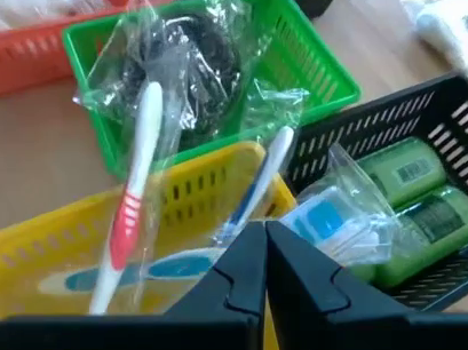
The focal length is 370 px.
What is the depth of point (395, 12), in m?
0.365
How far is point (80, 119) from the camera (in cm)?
26.1
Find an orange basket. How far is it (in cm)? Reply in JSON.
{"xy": [12, 61], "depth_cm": 23.6}
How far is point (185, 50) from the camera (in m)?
0.228
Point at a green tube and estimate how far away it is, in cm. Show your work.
Location: (405, 170)
Endpoints: (390, 146), (418, 197)
Apparent span = sqrt((418 - 390)^2 + (197 - 146)^2) = 58 px
Real span ≈ 3.8 cm
Depth = focal length * real span / apparent span = 370 * 3.8 / 58 = 24.2 cm
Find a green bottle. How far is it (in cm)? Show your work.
Location: (444, 217)
Endpoints: (405, 209), (436, 261)
Apparent span = sqrt((436 - 405)^2 + (261 - 209)^2) = 61 px
Real span ≈ 3.4 cm
Depth = focal length * real span / apparent span = 370 * 3.4 / 61 = 20.6 cm
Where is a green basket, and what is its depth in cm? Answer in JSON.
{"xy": [299, 63], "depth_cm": 26.1}
